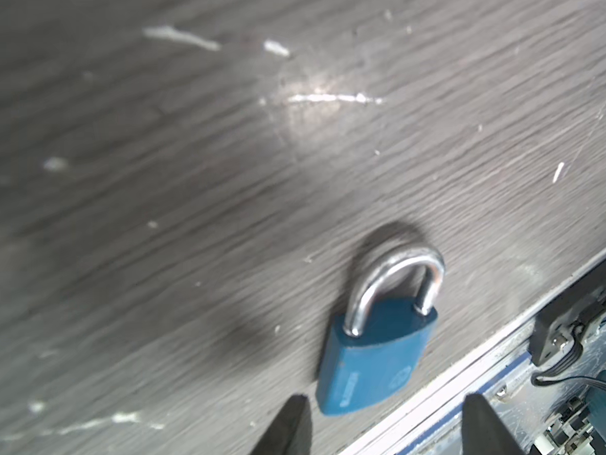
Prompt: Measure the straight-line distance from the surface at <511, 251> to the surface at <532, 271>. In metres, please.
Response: That's roughly 0.035 m.

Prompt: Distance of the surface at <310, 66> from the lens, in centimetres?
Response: 6.3 cm, roughly.

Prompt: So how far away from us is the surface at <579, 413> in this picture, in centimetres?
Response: 49.1 cm.

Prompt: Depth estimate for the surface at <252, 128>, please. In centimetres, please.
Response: Roughly 6.6 cm from the viewpoint.

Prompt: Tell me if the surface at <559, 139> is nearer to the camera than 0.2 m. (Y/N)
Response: Y

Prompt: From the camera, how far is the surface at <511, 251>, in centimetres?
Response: Close to 13.1 cm.

